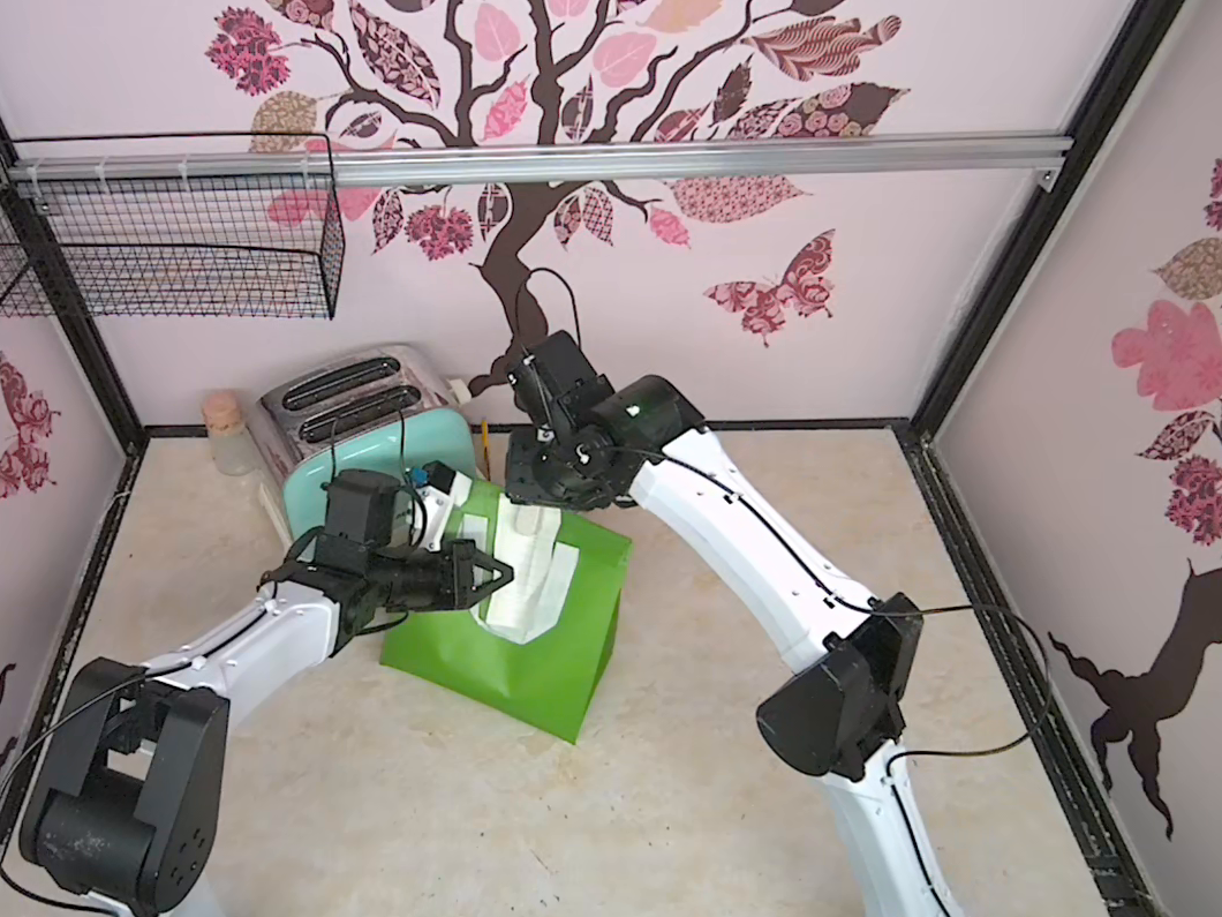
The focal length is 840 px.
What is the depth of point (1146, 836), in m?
0.88
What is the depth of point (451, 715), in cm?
94.0
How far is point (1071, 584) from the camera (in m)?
0.97
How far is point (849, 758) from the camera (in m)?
0.58
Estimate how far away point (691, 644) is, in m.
1.01
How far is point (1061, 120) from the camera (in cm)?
93.7
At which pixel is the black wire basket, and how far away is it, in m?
(35, 248), 0.978 m
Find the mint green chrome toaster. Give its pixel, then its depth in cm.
(389, 407), 100.4 cm
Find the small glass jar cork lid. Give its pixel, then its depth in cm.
(226, 411), 110.5 cm
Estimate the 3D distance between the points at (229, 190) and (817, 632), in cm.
76.7
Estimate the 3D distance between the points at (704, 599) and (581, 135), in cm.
57.1
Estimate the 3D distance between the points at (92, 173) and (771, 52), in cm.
73.6
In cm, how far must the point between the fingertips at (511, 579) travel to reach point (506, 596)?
1.9
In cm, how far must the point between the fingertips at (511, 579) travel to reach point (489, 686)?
12.0
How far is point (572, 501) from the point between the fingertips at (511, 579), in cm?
13.6
